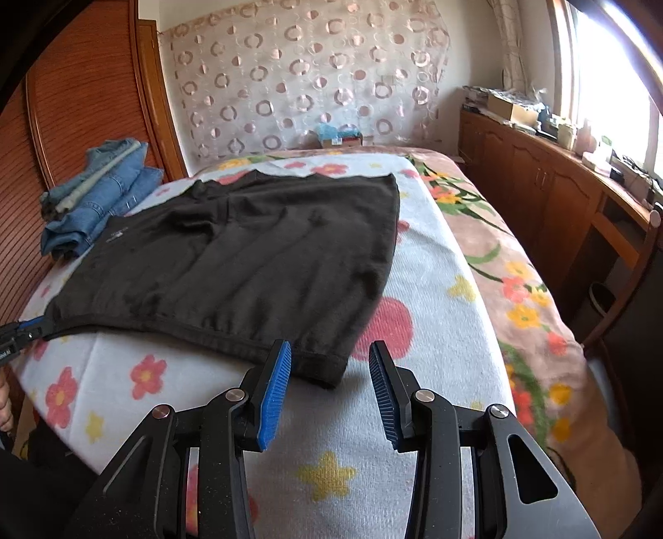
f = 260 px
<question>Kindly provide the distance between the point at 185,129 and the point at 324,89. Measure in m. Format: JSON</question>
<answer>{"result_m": 1.29}</answer>
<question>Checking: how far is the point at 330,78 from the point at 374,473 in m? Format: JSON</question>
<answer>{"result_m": 2.18}</answer>
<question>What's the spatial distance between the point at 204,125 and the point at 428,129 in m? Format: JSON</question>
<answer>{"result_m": 1.92}</answer>
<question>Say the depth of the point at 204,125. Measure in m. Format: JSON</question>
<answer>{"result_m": 1.75}</answer>
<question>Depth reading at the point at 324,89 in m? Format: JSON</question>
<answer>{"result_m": 1.58}</answer>
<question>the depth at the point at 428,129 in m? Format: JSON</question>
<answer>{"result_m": 1.73}</answer>
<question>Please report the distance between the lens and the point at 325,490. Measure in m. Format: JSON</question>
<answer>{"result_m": 0.09}</answer>
